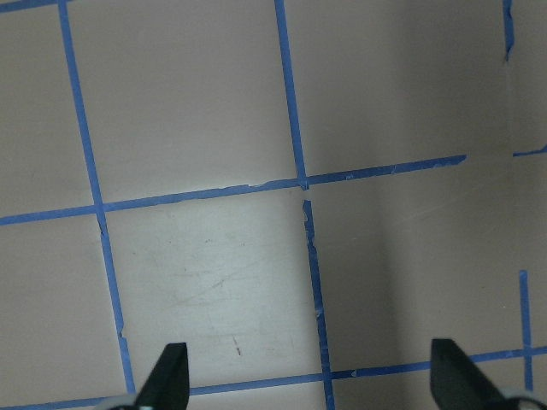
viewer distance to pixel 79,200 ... 18.1 inches.
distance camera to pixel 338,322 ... 18.6 inches.
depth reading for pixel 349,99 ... 17.4 inches.
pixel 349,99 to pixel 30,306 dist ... 17.7 inches.
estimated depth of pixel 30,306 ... 18.8 inches.
